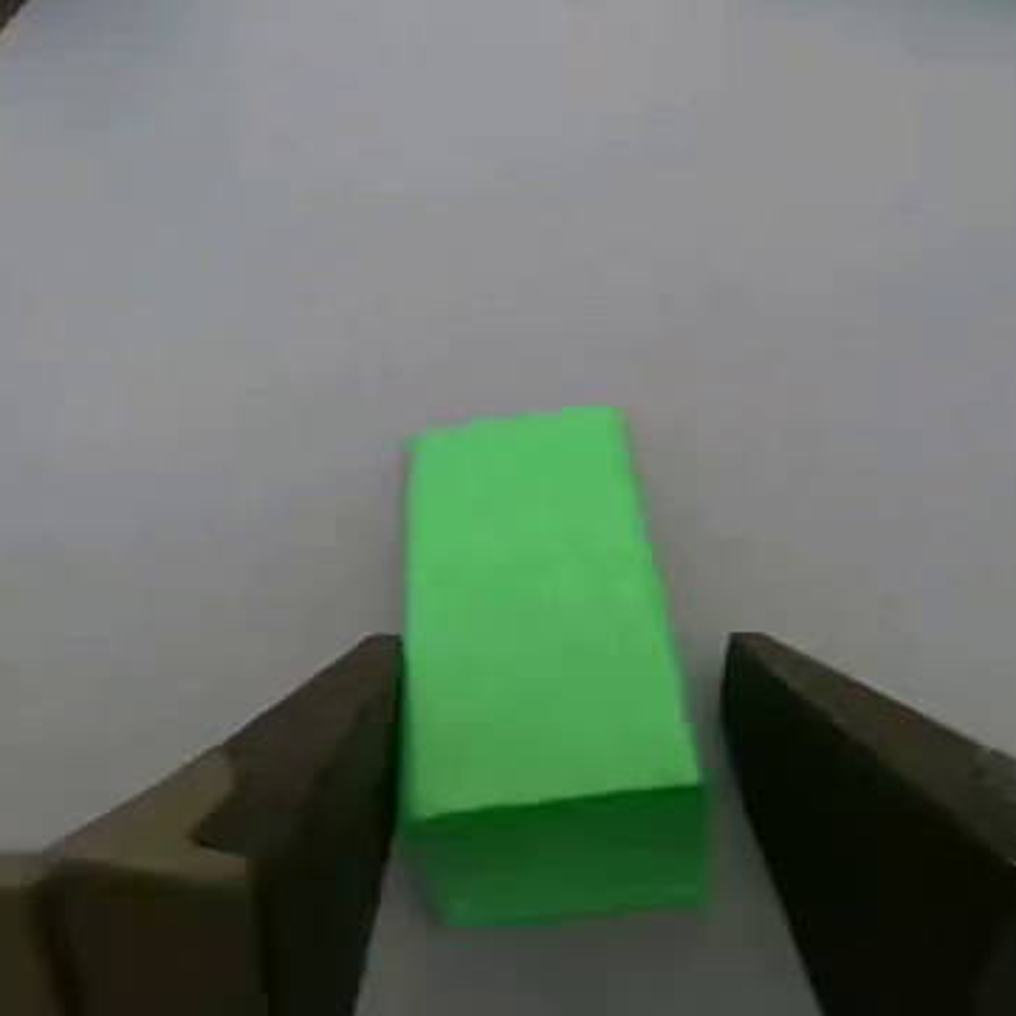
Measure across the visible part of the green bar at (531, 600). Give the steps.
Real size ≈ 6.2 cm
Edges: (513, 418), (564, 921)
Apparent size = √((564 − 513)² + (921 − 418)²) = 506 px
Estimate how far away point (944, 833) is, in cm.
6.3
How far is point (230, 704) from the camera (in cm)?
12.0
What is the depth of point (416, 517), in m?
0.11
